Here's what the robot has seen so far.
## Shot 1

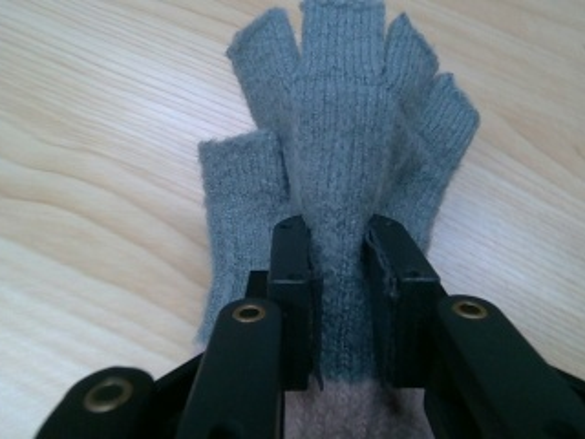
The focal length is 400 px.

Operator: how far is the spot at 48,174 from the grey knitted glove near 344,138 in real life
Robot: ~13.6 cm
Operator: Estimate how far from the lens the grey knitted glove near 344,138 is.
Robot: ~9.6 cm
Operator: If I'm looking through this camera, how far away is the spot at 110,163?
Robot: ~16.9 cm
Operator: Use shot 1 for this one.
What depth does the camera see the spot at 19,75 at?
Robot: ~18.5 cm
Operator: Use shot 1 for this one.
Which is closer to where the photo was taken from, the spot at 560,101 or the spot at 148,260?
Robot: the spot at 148,260
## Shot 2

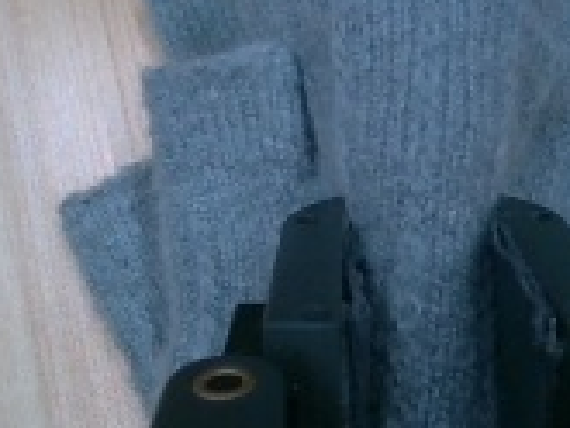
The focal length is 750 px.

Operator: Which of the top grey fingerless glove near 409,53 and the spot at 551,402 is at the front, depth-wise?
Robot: the spot at 551,402
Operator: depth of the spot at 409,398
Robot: ~9.2 cm
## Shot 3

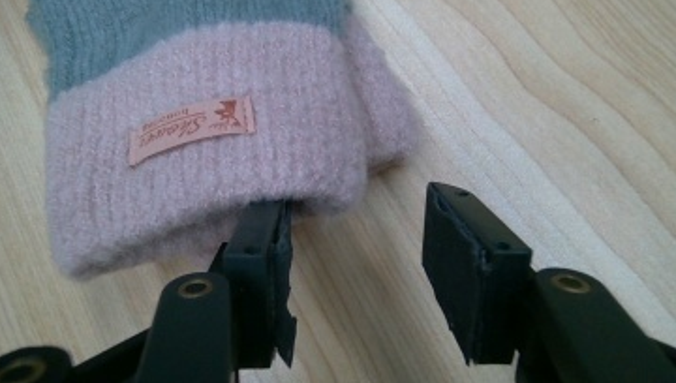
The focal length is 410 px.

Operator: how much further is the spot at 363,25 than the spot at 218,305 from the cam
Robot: ~8.0 cm
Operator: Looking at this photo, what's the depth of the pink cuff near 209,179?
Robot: ~10.1 cm
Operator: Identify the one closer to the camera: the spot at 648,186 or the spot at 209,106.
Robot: the spot at 209,106
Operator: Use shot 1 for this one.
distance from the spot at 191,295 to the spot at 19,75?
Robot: ~13.5 cm
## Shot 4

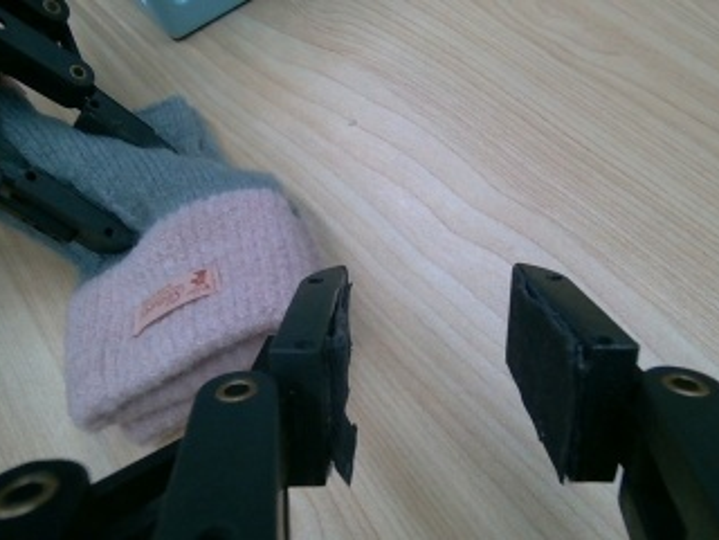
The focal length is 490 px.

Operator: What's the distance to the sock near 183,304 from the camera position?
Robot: ~15.0 cm
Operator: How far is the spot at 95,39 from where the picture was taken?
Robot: ~26.2 cm
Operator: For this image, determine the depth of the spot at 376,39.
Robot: ~24.4 cm
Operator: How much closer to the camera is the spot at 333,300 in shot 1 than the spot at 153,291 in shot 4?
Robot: 6.2 cm
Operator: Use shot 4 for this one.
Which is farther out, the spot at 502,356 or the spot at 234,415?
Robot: the spot at 502,356
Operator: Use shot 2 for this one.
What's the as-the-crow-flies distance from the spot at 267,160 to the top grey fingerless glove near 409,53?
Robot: ~2.8 cm
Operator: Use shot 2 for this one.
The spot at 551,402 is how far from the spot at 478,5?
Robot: ~5.0 cm
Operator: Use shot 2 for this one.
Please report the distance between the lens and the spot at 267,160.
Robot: ~11.2 cm
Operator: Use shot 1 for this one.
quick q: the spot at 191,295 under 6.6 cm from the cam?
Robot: no
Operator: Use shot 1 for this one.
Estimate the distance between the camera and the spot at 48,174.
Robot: ~16.8 cm
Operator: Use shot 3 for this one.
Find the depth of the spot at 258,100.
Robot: ~10.8 cm
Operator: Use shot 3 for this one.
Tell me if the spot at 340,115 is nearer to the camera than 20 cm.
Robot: yes
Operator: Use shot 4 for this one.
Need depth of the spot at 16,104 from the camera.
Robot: ~17.7 cm
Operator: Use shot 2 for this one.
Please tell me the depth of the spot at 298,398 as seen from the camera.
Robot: ~7.3 cm
